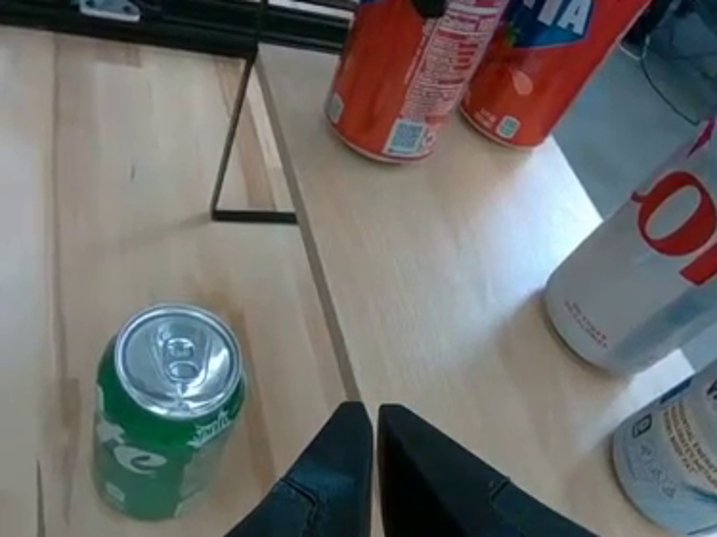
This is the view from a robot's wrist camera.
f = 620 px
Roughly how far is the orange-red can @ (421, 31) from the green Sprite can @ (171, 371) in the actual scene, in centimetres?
18.5 centimetres
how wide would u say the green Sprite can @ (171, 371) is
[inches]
2.3 inches
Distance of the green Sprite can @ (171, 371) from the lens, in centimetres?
25.4 centimetres
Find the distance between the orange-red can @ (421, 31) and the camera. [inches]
10.9 inches
